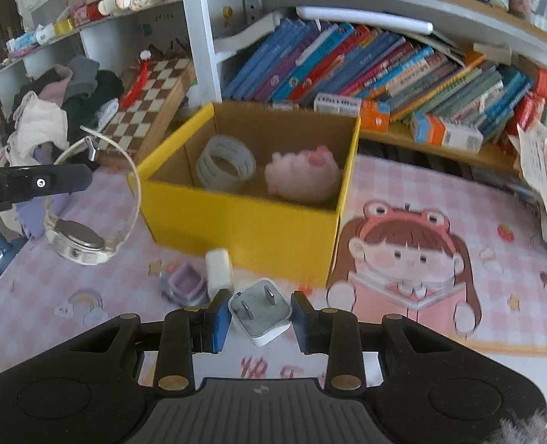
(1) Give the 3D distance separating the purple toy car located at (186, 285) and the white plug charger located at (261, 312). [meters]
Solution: 0.197 meters
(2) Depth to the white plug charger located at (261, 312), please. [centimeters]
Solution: 12.7 centimeters
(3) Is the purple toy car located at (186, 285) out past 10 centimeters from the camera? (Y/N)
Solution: Y
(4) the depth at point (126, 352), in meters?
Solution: 0.066 meters
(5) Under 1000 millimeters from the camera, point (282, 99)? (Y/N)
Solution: Y
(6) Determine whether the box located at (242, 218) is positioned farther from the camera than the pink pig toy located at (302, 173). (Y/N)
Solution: N
